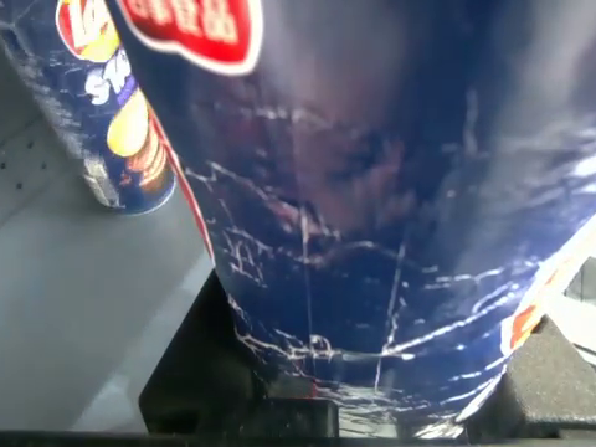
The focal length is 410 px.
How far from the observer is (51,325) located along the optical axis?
28.6 centimetres

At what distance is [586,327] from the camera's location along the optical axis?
41.9 centimetres

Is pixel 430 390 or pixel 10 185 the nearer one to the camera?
pixel 430 390

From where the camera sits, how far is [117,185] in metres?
0.319

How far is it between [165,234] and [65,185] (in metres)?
0.106

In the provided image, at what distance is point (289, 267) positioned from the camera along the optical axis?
0.055 meters

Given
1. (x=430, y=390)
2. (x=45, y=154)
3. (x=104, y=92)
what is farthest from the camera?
(x=45, y=154)

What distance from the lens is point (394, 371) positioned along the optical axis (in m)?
0.064

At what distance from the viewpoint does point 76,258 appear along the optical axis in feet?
1.048

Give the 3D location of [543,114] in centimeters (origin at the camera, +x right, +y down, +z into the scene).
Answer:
(2.2, -1.0, 3.5)

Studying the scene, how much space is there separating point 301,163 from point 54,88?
265 millimetres

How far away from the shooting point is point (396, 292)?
0.171ft

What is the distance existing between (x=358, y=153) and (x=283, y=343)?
0.123 ft

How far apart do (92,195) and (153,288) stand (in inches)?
4.45

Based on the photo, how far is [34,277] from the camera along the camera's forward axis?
30.8cm

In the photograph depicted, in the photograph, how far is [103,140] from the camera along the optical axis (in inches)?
11.20

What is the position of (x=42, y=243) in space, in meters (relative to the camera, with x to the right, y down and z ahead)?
(-0.198, 0.016, 0.327)

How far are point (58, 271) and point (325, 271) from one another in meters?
0.318

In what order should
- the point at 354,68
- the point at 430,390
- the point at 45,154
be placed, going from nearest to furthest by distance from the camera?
the point at 354,68 → the point at 430,390 → the point at 45,154

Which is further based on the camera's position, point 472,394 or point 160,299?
point 160,299

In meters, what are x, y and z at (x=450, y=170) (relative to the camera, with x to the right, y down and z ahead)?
(0.015, -0.005, 0.040)

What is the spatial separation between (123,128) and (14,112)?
9.9 centimetres

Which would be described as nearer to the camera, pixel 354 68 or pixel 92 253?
pixel 354 68
